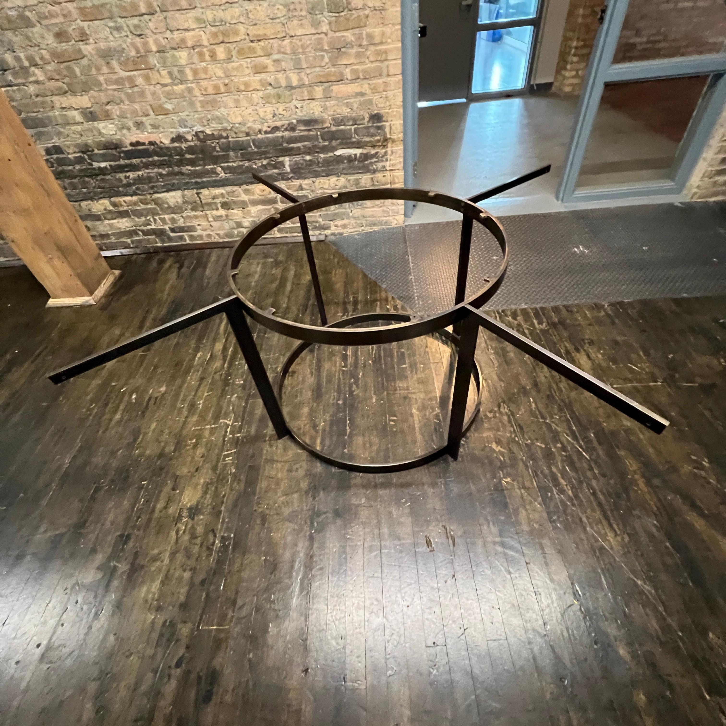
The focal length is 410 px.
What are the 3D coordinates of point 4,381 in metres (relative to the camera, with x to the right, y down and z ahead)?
(-1.84, 0.09, 2.12)

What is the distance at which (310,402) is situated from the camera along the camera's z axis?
186 centimetres

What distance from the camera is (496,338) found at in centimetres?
203

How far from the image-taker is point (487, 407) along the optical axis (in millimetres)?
1757

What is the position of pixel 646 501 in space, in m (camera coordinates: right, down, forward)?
(0.98, 0.48, 1.43)

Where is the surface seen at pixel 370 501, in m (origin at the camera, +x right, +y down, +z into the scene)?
(0.03, 0.51, 1.52)

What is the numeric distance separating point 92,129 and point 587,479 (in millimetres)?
3131

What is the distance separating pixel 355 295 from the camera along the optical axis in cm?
238

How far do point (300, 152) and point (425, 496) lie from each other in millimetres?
2110

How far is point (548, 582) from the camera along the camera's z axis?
1.29m

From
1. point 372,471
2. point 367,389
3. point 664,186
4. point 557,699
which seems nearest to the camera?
point 557,699

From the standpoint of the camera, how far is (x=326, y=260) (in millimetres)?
2662

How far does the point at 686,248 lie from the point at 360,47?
2.15 meters

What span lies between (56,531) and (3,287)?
6.87ft

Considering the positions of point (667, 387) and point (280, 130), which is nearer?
point (667, 387)

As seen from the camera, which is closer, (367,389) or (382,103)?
(367,389)

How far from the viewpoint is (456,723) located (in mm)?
1088

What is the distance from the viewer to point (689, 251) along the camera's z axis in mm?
2391

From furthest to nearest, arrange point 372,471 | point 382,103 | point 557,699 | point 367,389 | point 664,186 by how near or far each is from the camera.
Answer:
point 664,186, point 382,103, point 367,389, point 372,471, point 557,699

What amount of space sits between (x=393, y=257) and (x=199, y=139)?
1.35 metres

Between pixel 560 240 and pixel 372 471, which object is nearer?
pixel 372 471

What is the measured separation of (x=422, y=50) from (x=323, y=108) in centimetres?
260

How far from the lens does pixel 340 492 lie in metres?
1.55
